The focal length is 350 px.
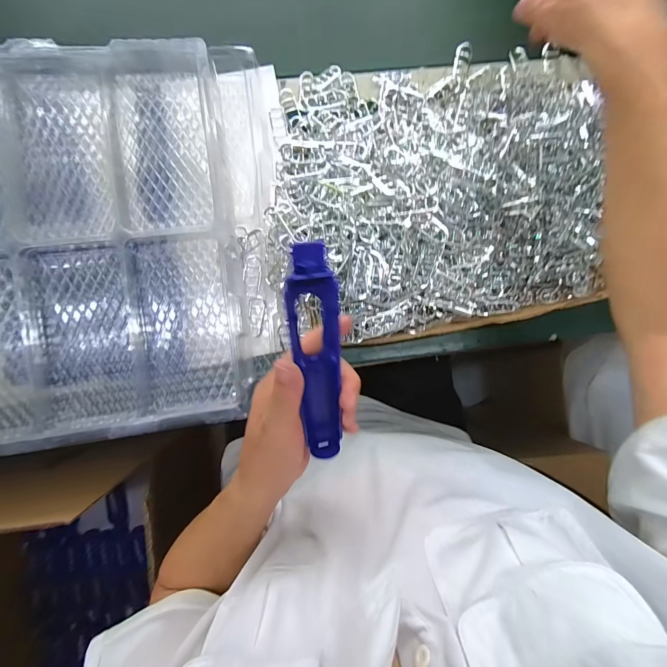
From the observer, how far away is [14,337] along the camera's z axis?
1.256 ft

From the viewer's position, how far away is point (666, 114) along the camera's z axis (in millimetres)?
267

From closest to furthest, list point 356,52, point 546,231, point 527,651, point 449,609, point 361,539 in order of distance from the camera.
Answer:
point 527,651
point 449,609
point 361,539
point 546,231
point 356,52

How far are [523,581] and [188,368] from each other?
0.36 meters

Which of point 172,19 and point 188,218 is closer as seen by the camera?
point 188,218

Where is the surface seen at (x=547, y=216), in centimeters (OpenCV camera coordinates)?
(26.2, -14.3, 42.4)

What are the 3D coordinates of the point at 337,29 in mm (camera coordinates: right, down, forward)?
(7, -637, 727)

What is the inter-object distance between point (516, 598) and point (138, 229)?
0.48 m

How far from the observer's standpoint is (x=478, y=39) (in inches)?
28.80

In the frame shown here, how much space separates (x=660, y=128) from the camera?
271mm

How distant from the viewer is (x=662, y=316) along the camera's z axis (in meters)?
0.29

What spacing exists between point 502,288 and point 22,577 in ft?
3.28

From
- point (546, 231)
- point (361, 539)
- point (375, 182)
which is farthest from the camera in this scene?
point (546, 231)

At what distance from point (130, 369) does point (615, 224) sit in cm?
51.4

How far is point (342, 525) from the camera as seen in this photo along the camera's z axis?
13.78 inches

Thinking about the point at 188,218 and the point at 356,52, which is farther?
the point at 356,52

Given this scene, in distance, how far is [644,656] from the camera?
0.587 feet

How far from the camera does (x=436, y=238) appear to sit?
1.281 feet

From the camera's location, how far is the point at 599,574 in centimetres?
21.5

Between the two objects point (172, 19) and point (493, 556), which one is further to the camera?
point (172, 19)

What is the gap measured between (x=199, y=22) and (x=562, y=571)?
34.23 inches

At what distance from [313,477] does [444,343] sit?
0.24 meters

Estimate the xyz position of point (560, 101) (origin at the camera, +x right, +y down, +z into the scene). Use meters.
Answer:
(0.275, -0.281, 0.421)
